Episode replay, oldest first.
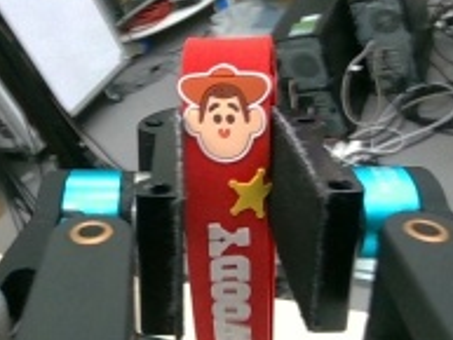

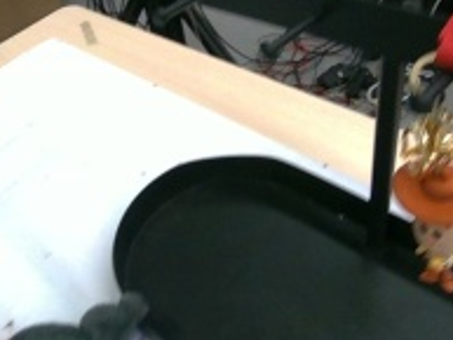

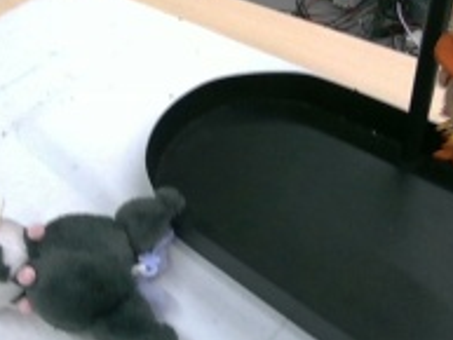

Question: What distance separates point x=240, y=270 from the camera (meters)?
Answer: 0.3

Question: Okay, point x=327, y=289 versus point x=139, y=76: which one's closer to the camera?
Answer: point x=327, y=289

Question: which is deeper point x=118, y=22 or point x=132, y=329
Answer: point x=118, y=22

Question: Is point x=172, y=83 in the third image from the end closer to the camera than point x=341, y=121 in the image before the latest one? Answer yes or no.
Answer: no

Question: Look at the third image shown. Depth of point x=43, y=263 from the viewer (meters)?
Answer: 0.3

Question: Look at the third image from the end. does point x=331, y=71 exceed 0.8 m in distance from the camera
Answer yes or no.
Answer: yes

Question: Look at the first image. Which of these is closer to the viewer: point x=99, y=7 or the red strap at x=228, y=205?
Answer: red strap at x=228, y=205

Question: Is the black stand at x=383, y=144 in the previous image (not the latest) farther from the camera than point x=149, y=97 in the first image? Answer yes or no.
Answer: no

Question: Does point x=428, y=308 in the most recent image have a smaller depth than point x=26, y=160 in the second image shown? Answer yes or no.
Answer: yes

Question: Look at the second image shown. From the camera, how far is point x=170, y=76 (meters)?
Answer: 0.6

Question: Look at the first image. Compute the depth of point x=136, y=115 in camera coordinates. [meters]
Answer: 2.1

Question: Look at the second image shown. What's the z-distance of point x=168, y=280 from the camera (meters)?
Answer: 0.4

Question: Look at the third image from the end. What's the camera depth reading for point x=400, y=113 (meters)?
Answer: 1.5

